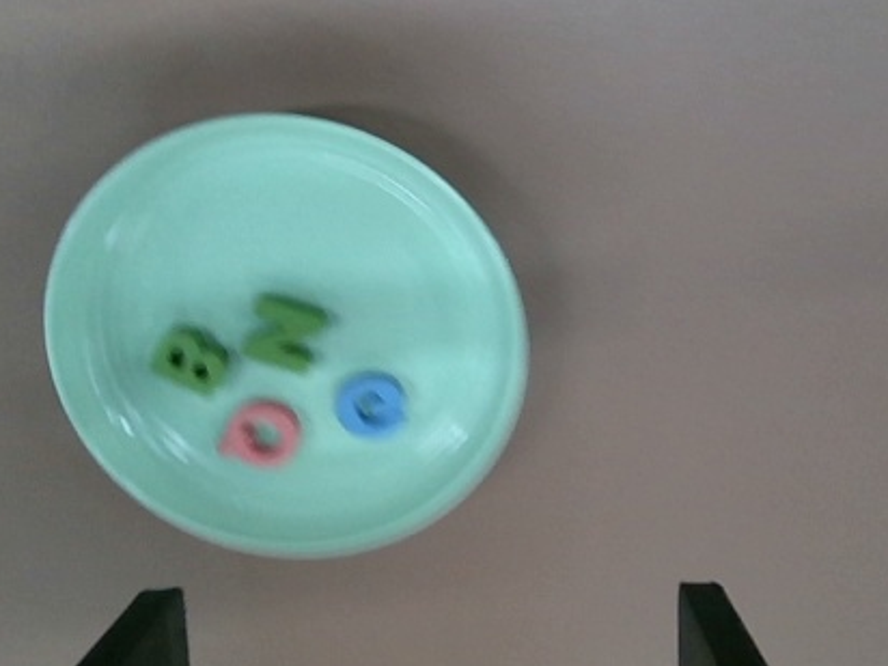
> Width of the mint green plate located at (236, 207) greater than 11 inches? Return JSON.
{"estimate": false}
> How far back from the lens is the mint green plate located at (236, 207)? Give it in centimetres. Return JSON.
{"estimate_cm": 34.8}
